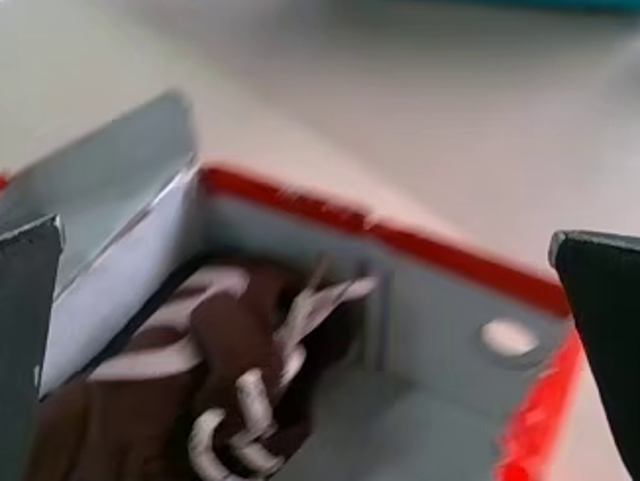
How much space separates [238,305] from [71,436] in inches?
2.57

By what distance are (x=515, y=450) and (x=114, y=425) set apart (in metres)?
0.113

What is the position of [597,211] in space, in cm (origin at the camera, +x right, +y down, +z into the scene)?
(12.1, -1.3, 34.9)

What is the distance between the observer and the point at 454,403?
0.267 m

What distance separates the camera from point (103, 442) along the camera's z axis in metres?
0.223

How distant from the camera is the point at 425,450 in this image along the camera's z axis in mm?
259

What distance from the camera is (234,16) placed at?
19.83 inches

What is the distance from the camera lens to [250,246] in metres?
0.282

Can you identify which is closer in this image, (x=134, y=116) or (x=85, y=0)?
(x=134, y=116)

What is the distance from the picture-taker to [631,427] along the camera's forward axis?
87 millimetres

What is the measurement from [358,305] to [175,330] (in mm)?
64

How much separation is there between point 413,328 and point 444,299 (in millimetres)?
18

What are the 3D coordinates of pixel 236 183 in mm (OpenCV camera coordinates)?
(-30, -20, 273)

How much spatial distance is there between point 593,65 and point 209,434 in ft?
1.022

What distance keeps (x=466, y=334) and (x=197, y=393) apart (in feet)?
0.286

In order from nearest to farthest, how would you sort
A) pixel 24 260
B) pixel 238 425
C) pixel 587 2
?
pixel 24 260
pixel 238 425
pixel 587 2

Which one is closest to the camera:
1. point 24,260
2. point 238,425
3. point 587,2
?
point 24,260

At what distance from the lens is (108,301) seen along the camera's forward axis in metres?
0.260

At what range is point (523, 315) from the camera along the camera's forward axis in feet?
0.780

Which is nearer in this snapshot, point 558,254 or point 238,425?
point 558,254

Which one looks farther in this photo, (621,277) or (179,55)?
(179,55)

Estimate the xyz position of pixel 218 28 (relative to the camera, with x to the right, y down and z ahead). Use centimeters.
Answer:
(-6.6, -13.8, 49.4)

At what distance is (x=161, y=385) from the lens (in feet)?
0.763
